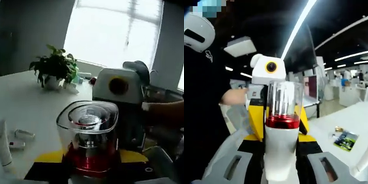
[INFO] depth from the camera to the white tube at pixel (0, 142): 0.245 m.
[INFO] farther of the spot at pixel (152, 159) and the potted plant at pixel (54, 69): The potted plant at pixel (54, 69).
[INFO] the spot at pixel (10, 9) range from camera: 2.440 m.
